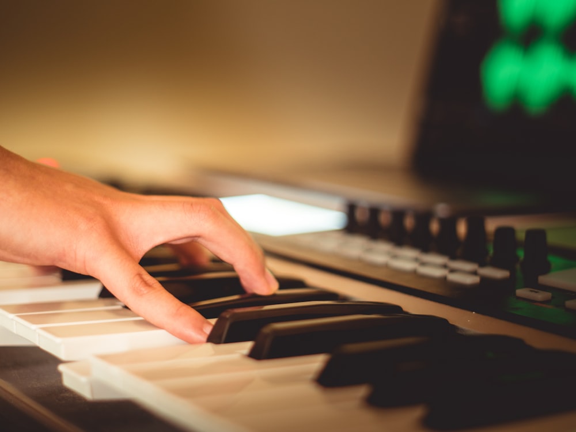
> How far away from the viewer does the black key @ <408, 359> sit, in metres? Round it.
0.34
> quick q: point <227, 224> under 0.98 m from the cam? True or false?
True.
